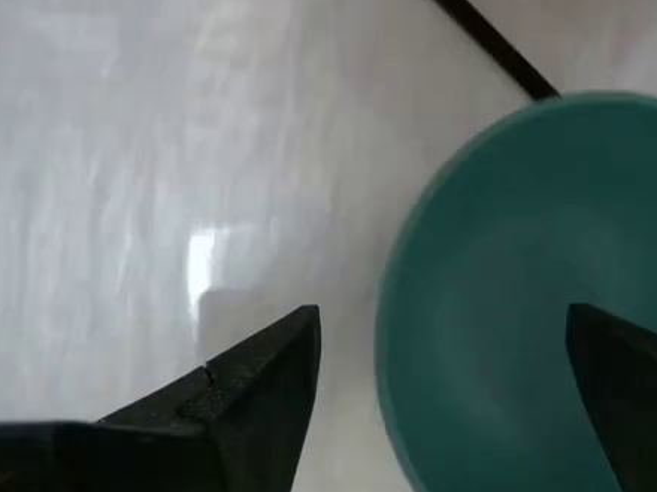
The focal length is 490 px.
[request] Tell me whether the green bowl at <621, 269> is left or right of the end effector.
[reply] From what I can see, right.
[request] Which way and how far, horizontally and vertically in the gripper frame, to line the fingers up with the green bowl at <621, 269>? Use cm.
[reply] The gripper should go 8.5cm right and 2.6cm down.
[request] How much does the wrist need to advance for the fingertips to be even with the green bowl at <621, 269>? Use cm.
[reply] Roughly 9.7cm.
